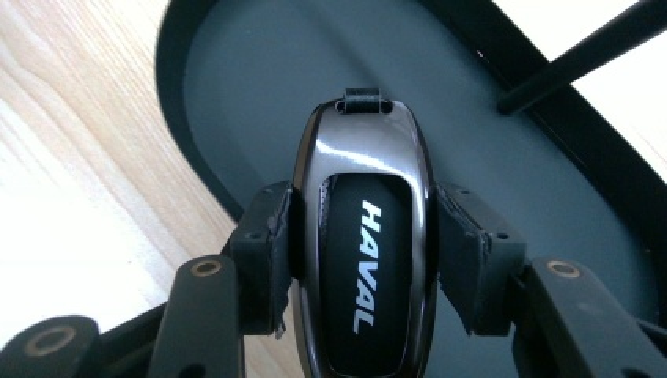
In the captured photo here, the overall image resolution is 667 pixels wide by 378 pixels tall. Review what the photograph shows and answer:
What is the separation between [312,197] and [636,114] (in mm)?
202

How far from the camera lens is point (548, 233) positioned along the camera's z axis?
0.177 m

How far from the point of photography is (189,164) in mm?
179

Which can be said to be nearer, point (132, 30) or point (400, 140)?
point (400, 140)

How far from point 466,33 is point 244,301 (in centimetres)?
18.1

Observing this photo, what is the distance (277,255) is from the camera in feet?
0.252

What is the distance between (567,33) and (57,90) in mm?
281

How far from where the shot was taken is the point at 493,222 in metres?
0.075

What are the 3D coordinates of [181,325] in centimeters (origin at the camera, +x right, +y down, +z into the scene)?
(-2.4, 2.1, 5.3)

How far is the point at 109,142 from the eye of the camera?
17.9 centimetres

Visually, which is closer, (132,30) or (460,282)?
(460,282)

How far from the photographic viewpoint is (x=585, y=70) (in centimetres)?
13.4

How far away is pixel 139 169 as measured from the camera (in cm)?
17.8

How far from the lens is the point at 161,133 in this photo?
180mm

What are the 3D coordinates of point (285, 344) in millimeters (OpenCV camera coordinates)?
(-24, 78, 171)

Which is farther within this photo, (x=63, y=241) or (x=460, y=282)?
(x=63, y=241)

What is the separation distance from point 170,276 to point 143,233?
0.085 feet

